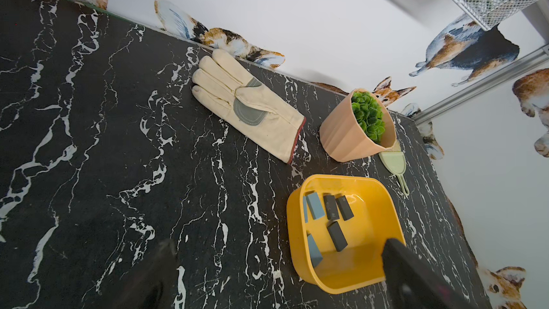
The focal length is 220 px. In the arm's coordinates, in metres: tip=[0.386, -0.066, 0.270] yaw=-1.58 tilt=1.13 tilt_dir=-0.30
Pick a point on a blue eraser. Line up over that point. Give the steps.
Blue eraser: at (317, 211)
Spot straight below the gripper: (178, 270)
Gap right in the picture ≈ 0.224 m
Gap up in the picture ≈ 0.092 m
Picture right, in the arm's axes = (cos(yaw), sin(yaw)) = (cos(-1.58), sin(-1.58)) = (-0.009, -1.000)
Picture up, in the arm's axes = (-sin(yaw), cos(yaw)) = (1.000, -0.009)
Move = gap right × picture right + gap up × picture up = 0.224 × (-0.009, -1.000) + 0.092 × (1.000, -0.009) = (0.090, -0.225) m
Goal = tip + move = (0.386, -0.066) + (0.090, -0.225) = (0.476, -0.291) m
Distance to move = √(0.090² + (-0.225)²) = 0.242 m
Lined up already (within 0.02 m)? 0.242 ≥ 0.02, so no
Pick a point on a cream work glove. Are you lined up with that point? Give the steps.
Cream work glove: at (229, 91)
Spot straight below the gripper: (178, 270)
Gap right in the picture ≈ 0.021 m
Gap up in the picture ≈ 0.282 m
Picture right, in the arm's axes = (cos(yaw), sin(yaw)) = (cos(-1.58), sin(-1.58)) = (-0.009, -1.000)
Picture up, in the arm's axes = (-sin(yaw), cos(yaw)) = (1.000, -0.009)
Move = gap right × picture right + gap up × picture up = 0.021 × (-0.009, -1.000) + 0.282 × (1.000, -0.009) = (0.282, -0.024) m
Goal = tip + move = (0.386, -0.066) + (0.282, -0.024) = (0.668, -0.090) m
Distance to move = √(0.282² + (-0.024)²) = 0.283 m
Lined up (within 0.02 m)? 0.283 ≥ 0.02, so no
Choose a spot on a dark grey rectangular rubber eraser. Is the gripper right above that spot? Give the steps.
Dark grey rectangular rubber eraser: at (334, 230)
Spot straight below the gripper: (178, 270)
Gap right in the picture ≈ 0.262 m
Gap up in the picture ≈ 0.063 m
Picture right, in the arm's axes = (cos(yaw), sin(yaw)) = (cos(-1.58), sin(-1.58)) = (-0.009, -1.000)
Picture up, in the arm's axes = (-sin(yaw), cos(yaw)) = (1.000, -0.009)
Move = gap right × picture right + gap up × picture up = 0.262 × (-0.009, -1.000) + 0.063 × (1.000, -0.009) = (0.061, -0.263) m
Goal = tip + move = (0.386, -0.066) + (0.061, -0.263) = (0.447, -0.329) m
Distance to move = √(0.061² + (-0.263)²) = 0.270 m
Lined up (within 0.02 m)? 0.270 ≥ 0.02, so no
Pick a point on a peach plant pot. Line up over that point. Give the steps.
Peach plant pot: at (347, 144)
Spot straight below the gripper: (178, 270)
Gap right in the picture ≈ 0.258 m
Gap up in the picture ≈ 0.205 m
Picture right, in the arm's axes = (cos(yaw), sin(yaw)) = (cos(-1.58), sin(-1.58)) = (-0.009, -1.000)
Picture up, in the arm's axes = (-sin(yaw), cos(yaw)) = (1.000, -0.009)
Move = gap right × picture right + gap up × picture up = 0.258 × (-0.009, -1.000) + 0.205 × (1.000, -0.009) = (0.203, -0.260) m
Goal = tip + move = (0.386, -0.066) + (0.203, -0.260) = (0.589, -0.326) m
Distance to move = √(0.203² + (-0.260)²) = 0.330 m
Lined up already (within 0.02 m)? 0.330 ≥ 0.02, so no
